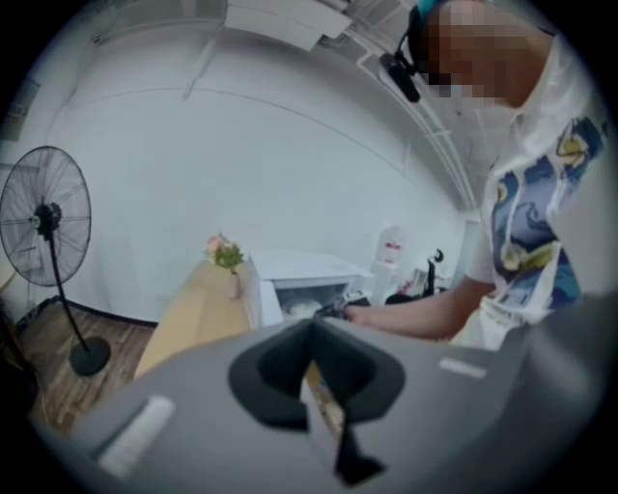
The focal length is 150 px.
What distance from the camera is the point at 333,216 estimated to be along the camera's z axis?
1.38m

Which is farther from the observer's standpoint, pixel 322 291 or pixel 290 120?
pixel 290 120

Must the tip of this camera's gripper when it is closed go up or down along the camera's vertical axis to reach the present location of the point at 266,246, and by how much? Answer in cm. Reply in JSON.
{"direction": "up", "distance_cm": 5.4}

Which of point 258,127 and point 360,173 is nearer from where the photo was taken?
point 258,127

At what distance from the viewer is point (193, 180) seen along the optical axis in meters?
0.82

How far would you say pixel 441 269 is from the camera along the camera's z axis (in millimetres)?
2270

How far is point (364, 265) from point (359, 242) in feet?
1.07

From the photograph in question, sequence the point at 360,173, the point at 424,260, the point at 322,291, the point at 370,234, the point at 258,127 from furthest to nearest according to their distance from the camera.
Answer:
the point at 424,260, the point at 370,234, the point at 360,173, the point at 258,127, the point at 322,291

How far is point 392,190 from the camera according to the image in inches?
66.89

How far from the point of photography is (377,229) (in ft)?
5.55

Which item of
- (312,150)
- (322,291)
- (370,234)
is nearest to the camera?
(322,291)

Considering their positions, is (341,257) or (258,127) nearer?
(258,127)

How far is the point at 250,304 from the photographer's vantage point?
1.593 ft

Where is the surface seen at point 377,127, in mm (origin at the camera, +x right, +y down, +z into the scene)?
(826, -1474, 1414)

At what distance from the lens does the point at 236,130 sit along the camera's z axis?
0.86 meters

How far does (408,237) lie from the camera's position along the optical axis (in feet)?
6.83

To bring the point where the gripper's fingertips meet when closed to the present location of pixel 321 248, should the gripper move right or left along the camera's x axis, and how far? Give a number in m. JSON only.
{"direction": "right", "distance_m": 0.096}

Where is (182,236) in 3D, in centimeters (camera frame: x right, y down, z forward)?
(-93.2, -7.1, 85.9)

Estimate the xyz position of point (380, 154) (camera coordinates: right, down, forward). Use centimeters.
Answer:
(86.2, -112.4, 150.6)

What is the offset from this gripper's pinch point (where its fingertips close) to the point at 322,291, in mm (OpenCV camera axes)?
(45, 150, 523)

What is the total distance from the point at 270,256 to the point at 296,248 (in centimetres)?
66.9

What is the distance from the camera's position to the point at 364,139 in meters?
1.36

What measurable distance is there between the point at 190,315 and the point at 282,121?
1.45 m

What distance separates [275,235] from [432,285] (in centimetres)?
197.2

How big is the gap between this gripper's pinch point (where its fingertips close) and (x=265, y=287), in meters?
0.23

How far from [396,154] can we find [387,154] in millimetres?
216

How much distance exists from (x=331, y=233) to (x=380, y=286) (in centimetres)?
94.0
